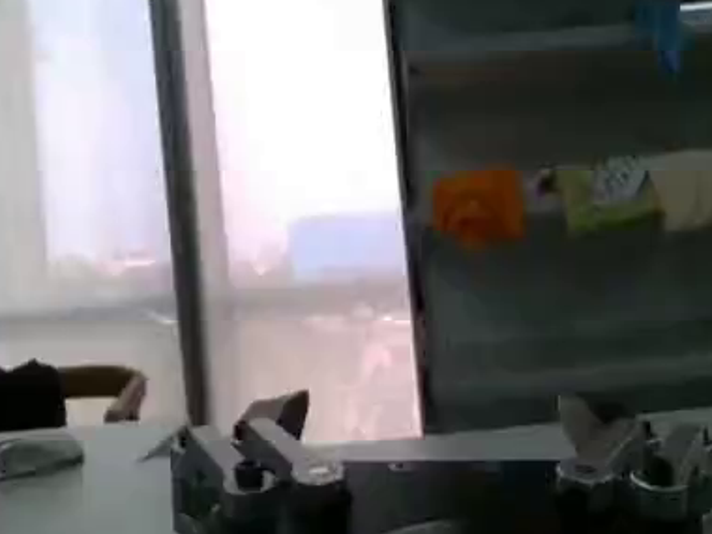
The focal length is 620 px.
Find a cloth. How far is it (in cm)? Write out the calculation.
Location: (697, 177)
Opposite edges: (692, 150), (707, 225)
Size in pixels = sqrt((707 - 692)^2 + (225 - 150)^2) = 76 px
Actual size ≈ 15.7 cm
Distance from the camera = focal length * actual size / size in pixels = 620 * 15.7 / 76 = 128.1 cm
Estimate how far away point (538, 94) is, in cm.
163.6
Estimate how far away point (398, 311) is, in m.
1.830
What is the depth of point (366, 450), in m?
0.697
